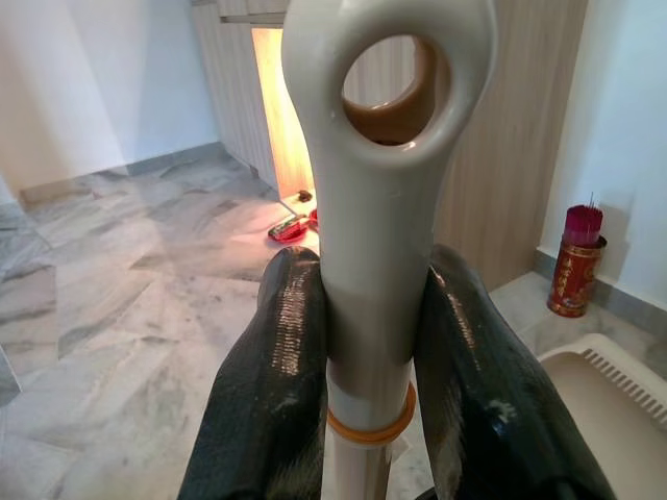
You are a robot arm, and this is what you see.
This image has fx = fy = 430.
<question>I want to know how far the broom at (379, 208) is from the camera. (in m) Answer in a sentence.</question>
<answer>I'd estimate 0.066 metres.</answer>
<question>Could you estimate how far the spot at (23, 473) is from the camera? (in m) Tell me briefly.</question>
<answer>Depth: 0.898 metres.</answer>
<question>Which has the larger depth value, the spot at (541, 166) or the spot at (301, 299)? Answer in a sentence.</question>
<answer>The more distant is the spot at (541, 166).</answer>
<question>The spot at (294, 227) — depth? (in m) Answer in a sentence.</question>
<answer>I'd estimate 1.591 metres.</answer>
<question>Which one is more in the foreground, the spot at (403, 350) or the spot at (620, 147)? Answer in a sentence.</question>
<answer>The spot at (403, 350) is nearer the lens.</answer>
<question>The spot at (400, 327) — depth? (in m) Tell me briefly.</question>
<answer>Roughly 0.081 metres.</answer>
<question>How far from the broom at (379, 208) is the spot at (294, 227)? (in m) Answer in a sentence.</question>
<answer>I get 1.535 metres.</answer>
